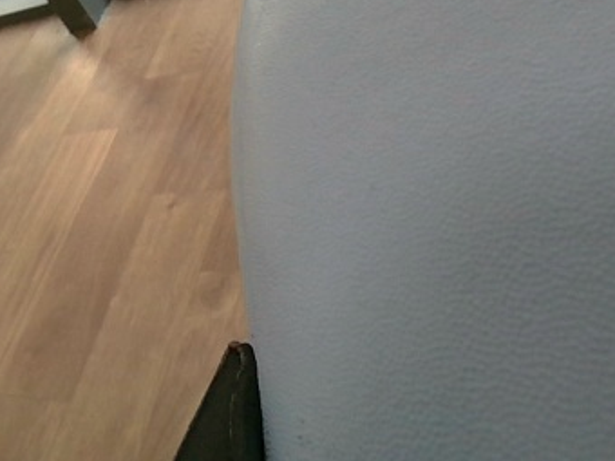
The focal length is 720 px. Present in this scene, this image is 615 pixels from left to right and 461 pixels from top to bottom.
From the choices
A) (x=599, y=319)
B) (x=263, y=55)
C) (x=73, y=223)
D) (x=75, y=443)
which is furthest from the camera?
(x=73, y=223)

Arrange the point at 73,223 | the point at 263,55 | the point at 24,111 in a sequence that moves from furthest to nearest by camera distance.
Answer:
the point at 24,111 > the point at 73,223 > the point at 263,55

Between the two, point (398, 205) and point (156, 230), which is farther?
point (156, 230)

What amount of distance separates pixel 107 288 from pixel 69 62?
0.60 metres

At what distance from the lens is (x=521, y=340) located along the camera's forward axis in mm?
68

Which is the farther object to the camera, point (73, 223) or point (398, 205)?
point (73, 223)

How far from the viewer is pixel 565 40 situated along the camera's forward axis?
0.07 meters

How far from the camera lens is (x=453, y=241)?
0.07 meters

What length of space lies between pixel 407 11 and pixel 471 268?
1.11 inches

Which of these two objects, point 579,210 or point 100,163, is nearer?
point 579,210

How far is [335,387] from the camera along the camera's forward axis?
0.07 m

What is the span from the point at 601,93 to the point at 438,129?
14mm

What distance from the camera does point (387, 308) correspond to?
72 mm

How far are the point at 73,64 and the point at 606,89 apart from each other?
4.440 ft

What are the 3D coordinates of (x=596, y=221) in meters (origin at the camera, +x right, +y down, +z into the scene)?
(0.025, -0.001, 0.067)

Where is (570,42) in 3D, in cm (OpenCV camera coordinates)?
(2.4, -1.7, 6.9)

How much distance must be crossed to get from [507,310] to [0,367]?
36.98 inches

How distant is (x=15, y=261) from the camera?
1.01 metres

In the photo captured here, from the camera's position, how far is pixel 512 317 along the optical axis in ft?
0.22

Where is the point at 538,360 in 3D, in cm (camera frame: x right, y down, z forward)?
(2.0, 1.1, 6.7)

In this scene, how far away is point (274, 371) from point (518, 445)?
0.03 m

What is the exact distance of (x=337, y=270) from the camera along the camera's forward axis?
75 mm

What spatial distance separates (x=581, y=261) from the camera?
0.07 m
